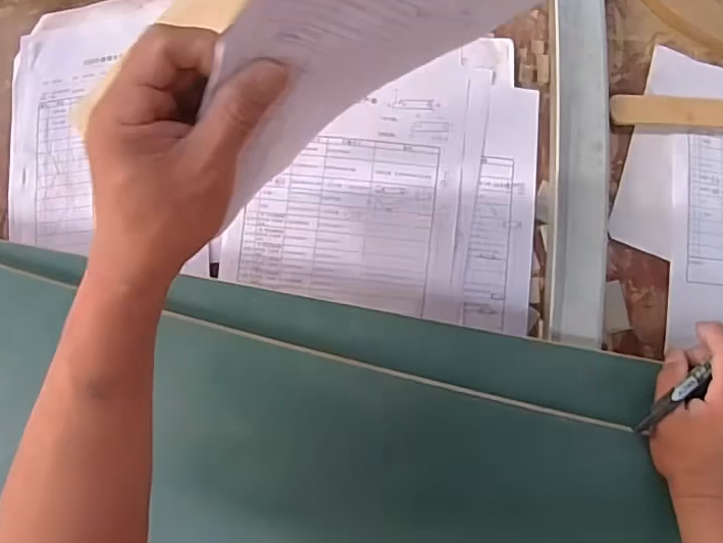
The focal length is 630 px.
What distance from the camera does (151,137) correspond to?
0.927ft

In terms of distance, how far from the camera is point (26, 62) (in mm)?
586

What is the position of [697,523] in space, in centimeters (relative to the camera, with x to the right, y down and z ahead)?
(26.4, 19.5, 41.4)

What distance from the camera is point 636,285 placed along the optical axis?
0.547m

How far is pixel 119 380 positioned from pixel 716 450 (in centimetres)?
42.7

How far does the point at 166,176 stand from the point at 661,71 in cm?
49.2

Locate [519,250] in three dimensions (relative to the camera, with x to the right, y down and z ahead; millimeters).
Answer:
(142, -20, 554)

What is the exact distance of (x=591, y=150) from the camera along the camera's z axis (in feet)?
1.726

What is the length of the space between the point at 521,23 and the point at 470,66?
7.1 cm

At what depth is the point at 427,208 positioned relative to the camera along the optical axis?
1.831ft

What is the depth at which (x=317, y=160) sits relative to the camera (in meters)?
0.567

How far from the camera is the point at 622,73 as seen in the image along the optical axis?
0.556 meters

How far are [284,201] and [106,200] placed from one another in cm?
28.1

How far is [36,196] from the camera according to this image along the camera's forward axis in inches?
22.96

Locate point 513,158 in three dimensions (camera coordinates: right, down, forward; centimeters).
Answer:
(13.8, -10.5, 55.7)

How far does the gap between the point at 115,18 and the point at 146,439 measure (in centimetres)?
45.1

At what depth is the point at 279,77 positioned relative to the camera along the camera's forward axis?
11.80 inches

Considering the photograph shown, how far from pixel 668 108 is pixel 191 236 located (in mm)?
453
